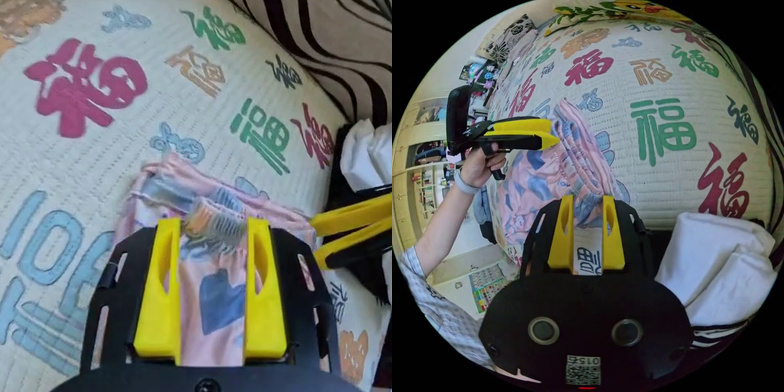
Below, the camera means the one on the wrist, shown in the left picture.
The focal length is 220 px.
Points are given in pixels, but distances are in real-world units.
How far is the spot at pixel (x=138, y=81) away from the spot at pixel (x=67, y=85)? Answer: Roughly 1.9 inches in a straight line.
Find the distance between the spot at pixel (x=296, y=352) and the spot at pixel (x=70, y=121). Answer: 6.1 inches or so.
What's the z-distance of the spot at pixel (x=67, y=85) from the camera? Answer: Approximately 4.7 inches.
